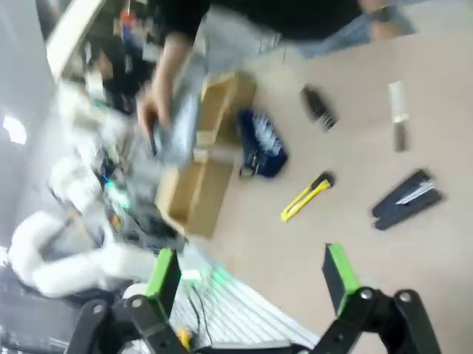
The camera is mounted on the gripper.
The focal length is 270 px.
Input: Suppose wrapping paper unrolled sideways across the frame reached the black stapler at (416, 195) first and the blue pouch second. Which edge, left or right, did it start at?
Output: Right
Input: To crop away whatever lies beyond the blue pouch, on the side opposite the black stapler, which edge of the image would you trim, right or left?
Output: Left
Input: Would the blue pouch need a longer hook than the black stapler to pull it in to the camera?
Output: Yes
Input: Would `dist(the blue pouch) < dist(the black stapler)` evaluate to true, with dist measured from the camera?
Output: No
